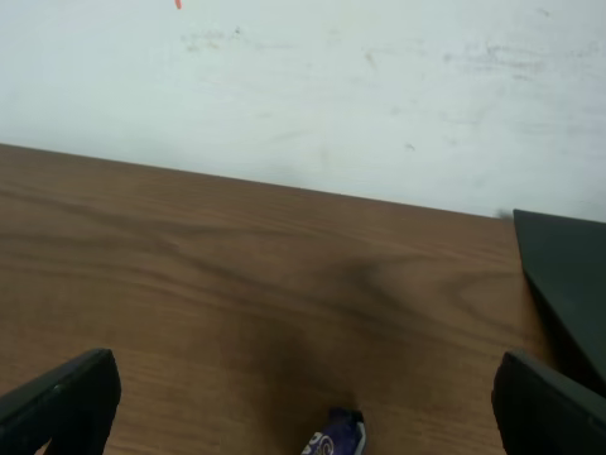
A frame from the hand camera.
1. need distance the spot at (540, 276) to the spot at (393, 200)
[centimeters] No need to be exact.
approx. 17 cm
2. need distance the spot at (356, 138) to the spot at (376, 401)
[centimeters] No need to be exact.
approx. 26 cm
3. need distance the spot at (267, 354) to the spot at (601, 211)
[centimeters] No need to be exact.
approx. 38 cm
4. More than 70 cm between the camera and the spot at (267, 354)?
no
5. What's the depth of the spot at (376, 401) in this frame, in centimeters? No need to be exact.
approx. 30 cm
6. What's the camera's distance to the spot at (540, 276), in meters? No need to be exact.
approx. 0.37 m
